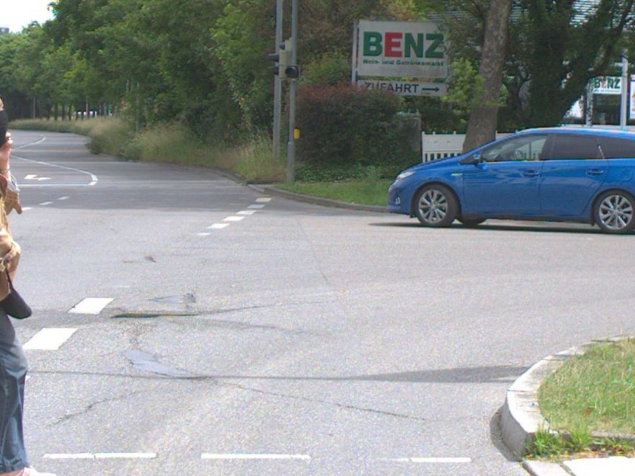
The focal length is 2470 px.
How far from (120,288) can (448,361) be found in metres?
6.61

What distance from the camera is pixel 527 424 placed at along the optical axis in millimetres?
11671

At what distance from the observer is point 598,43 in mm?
53167

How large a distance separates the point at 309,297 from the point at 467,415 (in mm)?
8055

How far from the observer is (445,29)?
5512 cm

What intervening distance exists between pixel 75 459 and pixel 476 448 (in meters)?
1.92

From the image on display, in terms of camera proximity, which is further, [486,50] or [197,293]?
[486,50]

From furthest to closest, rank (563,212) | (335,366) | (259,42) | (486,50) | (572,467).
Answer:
(259,42), (486,50), (563,212), (335,366), (572,467)

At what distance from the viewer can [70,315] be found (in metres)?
18.4

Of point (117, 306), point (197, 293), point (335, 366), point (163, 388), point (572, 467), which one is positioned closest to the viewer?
point (572, 467)

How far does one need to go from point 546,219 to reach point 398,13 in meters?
24.3

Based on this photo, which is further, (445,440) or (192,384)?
(192,384)

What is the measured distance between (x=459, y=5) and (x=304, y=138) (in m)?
4.85

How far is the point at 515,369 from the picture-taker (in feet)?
49.8

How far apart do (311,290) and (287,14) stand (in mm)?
37336

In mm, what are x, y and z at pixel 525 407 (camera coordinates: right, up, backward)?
(1045, -849, -12453)

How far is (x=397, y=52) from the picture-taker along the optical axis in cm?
5520

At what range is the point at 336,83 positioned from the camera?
55110 mm

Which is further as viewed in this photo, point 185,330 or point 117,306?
point 117,306

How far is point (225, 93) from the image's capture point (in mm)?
74997

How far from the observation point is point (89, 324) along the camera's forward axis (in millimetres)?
17649

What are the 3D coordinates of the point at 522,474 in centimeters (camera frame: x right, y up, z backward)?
(90, -103, -1089)

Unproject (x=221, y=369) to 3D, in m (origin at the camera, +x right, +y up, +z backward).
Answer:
(-0.58, -0.79, -14.93)
